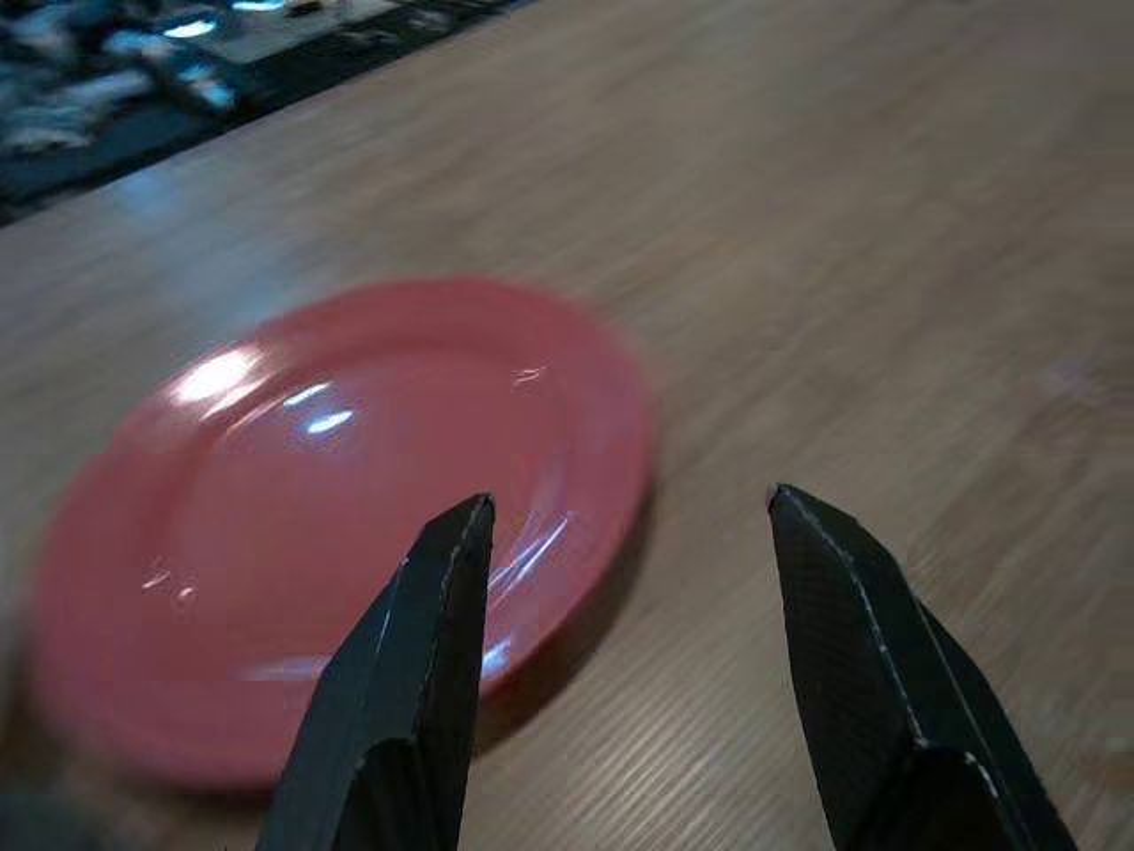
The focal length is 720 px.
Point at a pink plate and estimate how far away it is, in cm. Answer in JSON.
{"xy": [335, 495], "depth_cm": 28.2}
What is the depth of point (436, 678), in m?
0.074
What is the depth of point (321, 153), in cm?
55.0
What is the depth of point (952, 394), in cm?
26.4
